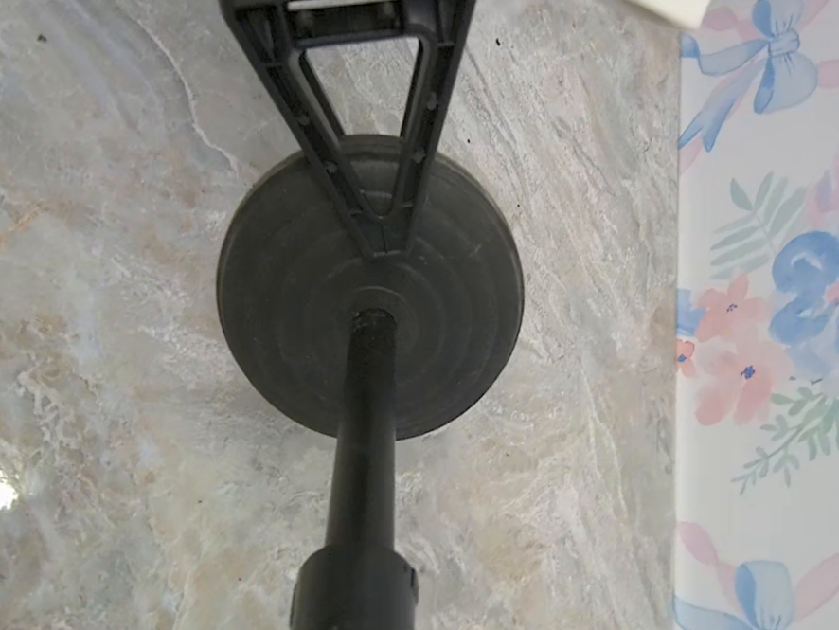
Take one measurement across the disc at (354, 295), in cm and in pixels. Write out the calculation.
Actual size ≈ 10.8 cm
Endpoints: (217, 293), (522, 299)
Apparent size = sqrt((522 - 217)^2 + (299 - 293)^2) = 305 px
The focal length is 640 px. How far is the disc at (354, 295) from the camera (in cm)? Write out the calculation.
Depth = focal length * actual size / apparent size = 640 * 10.8 / 305 = 22.7 cm
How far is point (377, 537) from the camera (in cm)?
14.6
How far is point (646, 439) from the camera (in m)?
0.598
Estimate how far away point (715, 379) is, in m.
0.654
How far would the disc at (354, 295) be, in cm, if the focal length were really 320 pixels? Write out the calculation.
Depth = focal length * actual size / apparent size = 320 * 10.8 / 305 = 11.3 cm
